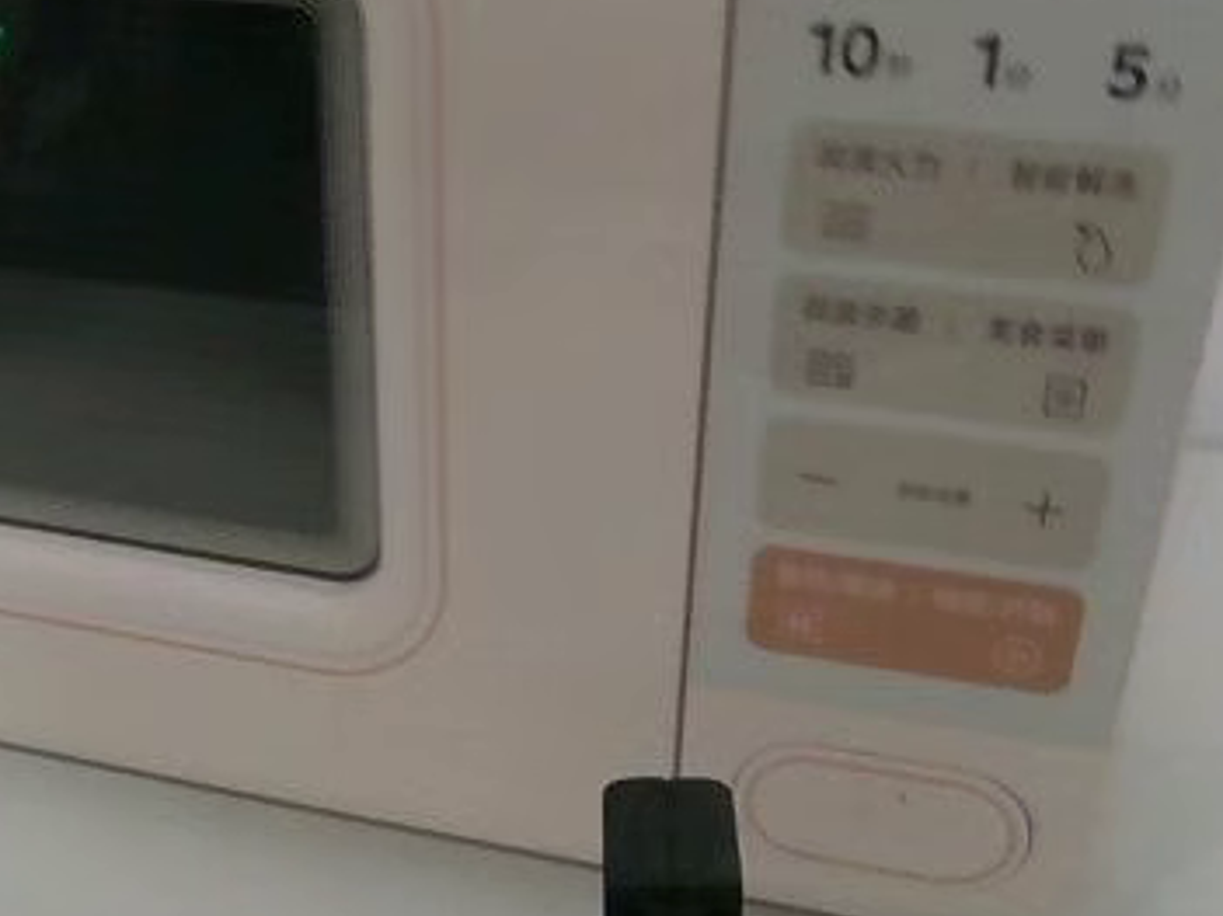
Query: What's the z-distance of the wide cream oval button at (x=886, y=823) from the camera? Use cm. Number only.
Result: 26.8
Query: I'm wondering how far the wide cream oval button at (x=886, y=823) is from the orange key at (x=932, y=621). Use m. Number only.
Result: 0.048
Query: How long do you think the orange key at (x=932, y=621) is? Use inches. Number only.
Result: 2.3
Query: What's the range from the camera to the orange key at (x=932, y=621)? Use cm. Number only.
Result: 24.9
